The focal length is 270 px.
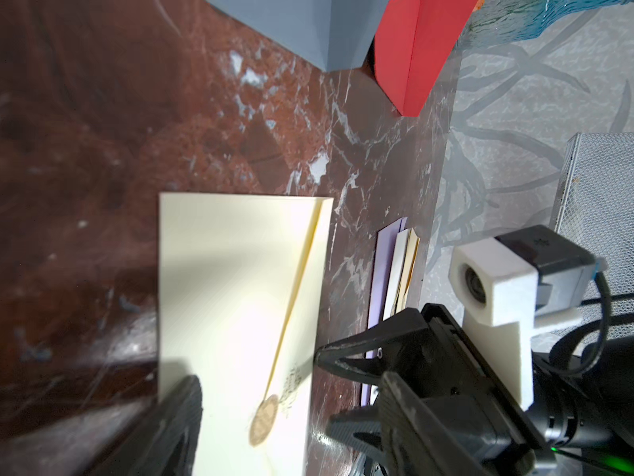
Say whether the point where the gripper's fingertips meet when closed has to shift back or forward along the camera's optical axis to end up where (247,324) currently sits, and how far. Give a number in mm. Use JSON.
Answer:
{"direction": "forward", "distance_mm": 24}

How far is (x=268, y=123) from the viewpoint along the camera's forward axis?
109 millimetres

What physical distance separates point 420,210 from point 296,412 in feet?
1.245

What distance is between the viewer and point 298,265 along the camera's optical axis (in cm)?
14.8

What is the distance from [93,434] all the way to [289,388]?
112 millimetres

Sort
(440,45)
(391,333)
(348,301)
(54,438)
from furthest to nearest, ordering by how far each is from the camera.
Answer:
(440,45)
(348,301)
(391,333)
(54,438)

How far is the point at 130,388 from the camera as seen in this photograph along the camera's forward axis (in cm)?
7.5

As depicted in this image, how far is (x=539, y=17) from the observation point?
412 millimetres

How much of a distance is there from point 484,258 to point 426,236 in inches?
19.10

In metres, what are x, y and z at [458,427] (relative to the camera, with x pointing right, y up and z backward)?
(0.070, -0.089, -0.142)

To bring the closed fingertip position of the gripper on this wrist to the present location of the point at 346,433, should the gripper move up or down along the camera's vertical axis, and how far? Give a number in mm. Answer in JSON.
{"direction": "down", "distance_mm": 53}

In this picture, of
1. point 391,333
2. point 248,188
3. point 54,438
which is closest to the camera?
point 54,438

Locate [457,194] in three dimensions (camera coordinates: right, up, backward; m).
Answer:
(0.344, 0.101, -0.704)

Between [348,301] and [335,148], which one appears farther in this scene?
[348,301]

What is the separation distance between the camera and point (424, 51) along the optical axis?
0.277 m

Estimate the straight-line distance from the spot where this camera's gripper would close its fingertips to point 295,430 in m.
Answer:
0.114

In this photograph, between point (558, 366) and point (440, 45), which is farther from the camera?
point (440, 45)

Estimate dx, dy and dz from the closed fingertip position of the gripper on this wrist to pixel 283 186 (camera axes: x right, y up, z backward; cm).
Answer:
(-0.7, 7.3, -3.1)

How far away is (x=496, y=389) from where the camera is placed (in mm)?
163

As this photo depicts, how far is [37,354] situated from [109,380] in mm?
20

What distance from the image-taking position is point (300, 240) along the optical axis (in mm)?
147

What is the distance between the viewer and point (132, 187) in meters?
0.067

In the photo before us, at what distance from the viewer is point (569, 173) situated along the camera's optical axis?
0.516 m

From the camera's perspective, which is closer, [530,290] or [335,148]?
[530,290]

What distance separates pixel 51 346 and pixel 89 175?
3.9 centimetres

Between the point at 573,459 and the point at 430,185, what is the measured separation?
15.58 inches

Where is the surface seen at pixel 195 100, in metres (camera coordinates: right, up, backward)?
(-0.038, 0.040, -0.079)
